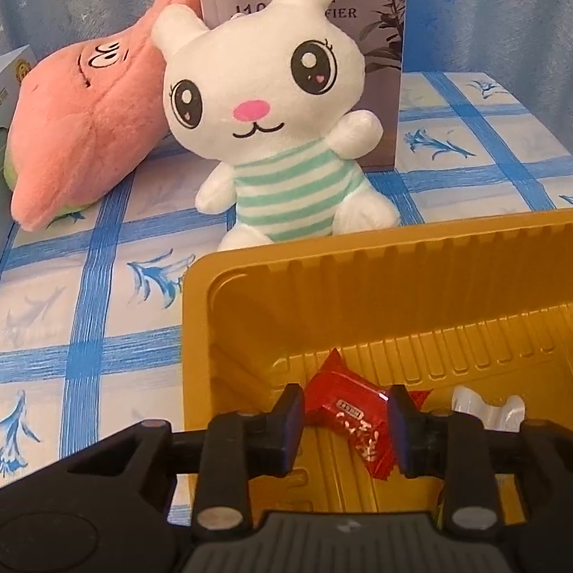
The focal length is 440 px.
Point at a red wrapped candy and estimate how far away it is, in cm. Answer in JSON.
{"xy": [354, 432], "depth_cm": 19.2}
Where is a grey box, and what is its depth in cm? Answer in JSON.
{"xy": [382, 37], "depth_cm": 26.1}
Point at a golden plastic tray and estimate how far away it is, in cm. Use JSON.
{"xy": [418, 246], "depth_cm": 21.1}
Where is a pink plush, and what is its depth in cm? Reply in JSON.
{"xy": [78, 112], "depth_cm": 25.9}
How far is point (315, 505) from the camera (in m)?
0.198
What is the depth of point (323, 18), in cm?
21.1
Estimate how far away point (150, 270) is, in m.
0.290
